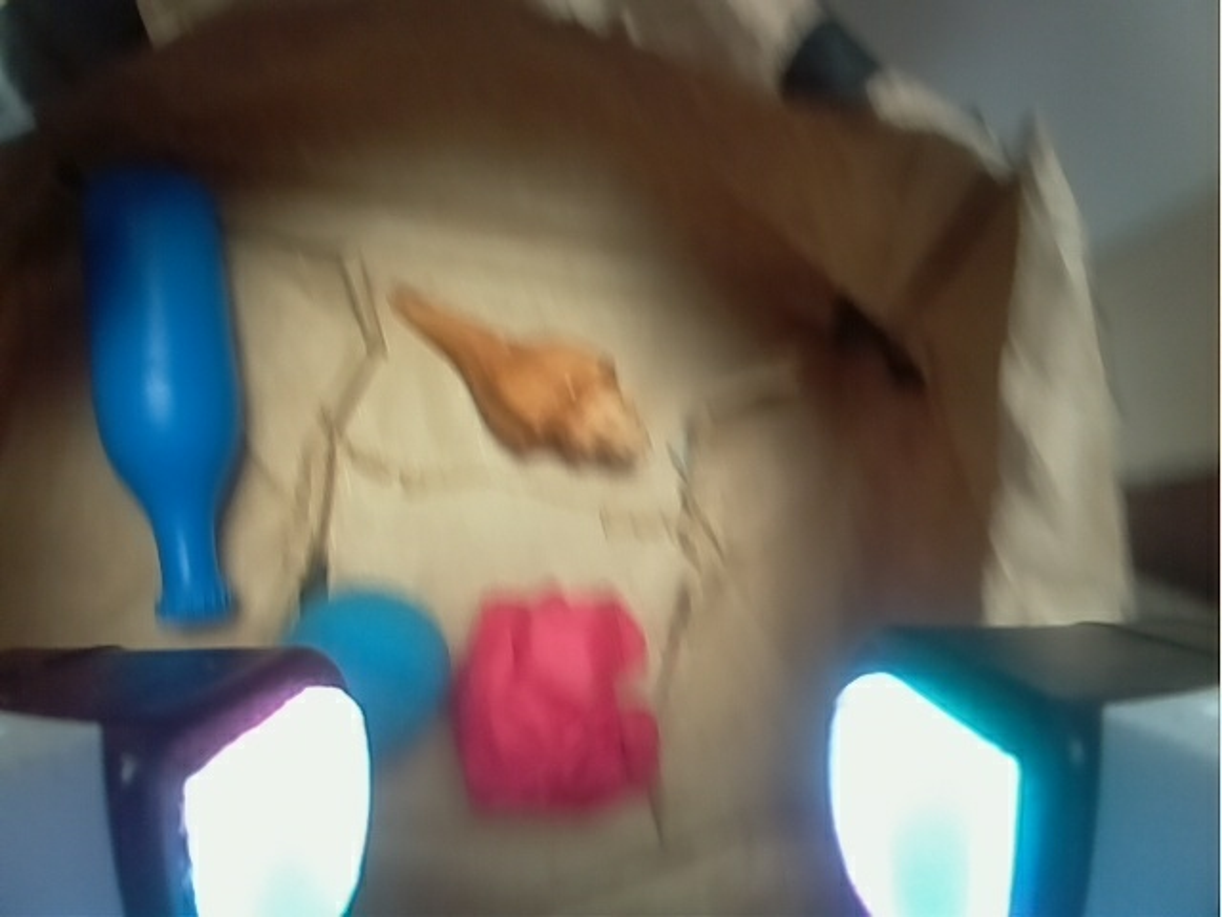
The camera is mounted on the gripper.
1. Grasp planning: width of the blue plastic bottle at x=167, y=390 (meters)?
0.033 m
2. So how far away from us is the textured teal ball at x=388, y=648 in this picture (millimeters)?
141 mm
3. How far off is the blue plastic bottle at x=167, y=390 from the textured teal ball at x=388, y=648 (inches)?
3.2 in
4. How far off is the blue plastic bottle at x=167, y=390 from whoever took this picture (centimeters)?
14.5 cm
